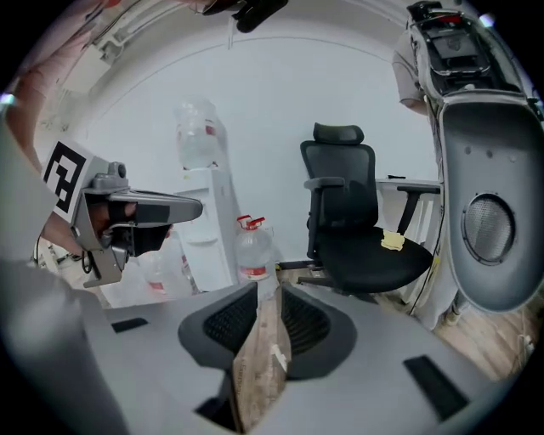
Q1. Which one is closer up, pixel <155, 187> or pixel <325, 252>?
[A] pixel <325, 252>
[B] pixel <155, 187>
A1. A

Q2. Which one is closer up, pixel <222, 155> or pixel <354, 264>?
[A] pixel <354, 264>
[B] pixel <222, 155>
A2. A

Q3. Which one is closer up, pixel <253, 177> or pixel <212, 204>?
[A] pixel <253, 177>
[B] pixel <212, 204>
A3. B

Q4. How far away from the viewer does pixel <183, 140> sit?
[A] 0.571 meters
[B] 1.107 meters
A4. A

Q5. Tell me how far it is between pixel <325, 252> and pixel <253, 177>.
[A] 0.424 meters
[B] 0.661 meters
A5. B

